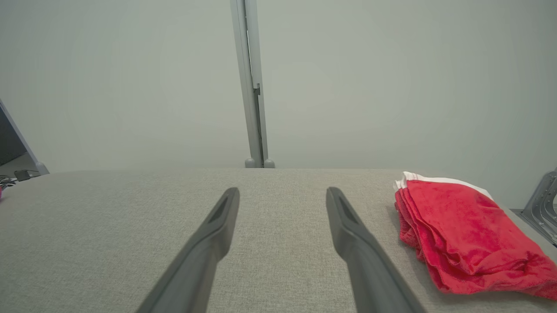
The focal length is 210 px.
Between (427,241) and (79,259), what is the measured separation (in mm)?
412

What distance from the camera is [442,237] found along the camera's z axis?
0.213m

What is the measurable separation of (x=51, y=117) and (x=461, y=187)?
4.149ft

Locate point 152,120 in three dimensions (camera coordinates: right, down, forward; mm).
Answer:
(-454, -194, 776)

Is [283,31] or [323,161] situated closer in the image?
[283,31]

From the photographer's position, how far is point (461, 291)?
0.598ft

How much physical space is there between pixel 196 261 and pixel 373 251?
5.7cm

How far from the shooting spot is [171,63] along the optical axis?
674 millimetres

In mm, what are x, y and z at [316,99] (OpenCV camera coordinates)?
(123, -232, 674)

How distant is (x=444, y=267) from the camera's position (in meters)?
0.201

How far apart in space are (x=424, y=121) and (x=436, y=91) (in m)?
0.091

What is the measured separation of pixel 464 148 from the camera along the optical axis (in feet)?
2.257

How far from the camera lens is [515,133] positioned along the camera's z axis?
639 millimetres

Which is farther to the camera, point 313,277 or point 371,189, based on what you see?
point 371,189

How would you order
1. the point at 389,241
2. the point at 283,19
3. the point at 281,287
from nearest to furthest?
the point at 281,287, the point at 389,241, the point at 283,19

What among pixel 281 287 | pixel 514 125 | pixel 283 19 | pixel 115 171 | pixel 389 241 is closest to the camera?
pixel 281 287

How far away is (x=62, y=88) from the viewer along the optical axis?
0.744 m

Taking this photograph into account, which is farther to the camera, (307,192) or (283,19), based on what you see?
(283,19)

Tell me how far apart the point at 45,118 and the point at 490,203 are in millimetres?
1338

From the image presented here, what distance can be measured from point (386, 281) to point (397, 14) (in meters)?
0.709

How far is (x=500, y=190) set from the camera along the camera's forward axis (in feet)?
2.439

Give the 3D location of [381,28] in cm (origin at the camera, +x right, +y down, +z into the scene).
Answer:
(27.8, -38.7, 55.9)

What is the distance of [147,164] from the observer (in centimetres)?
87.4
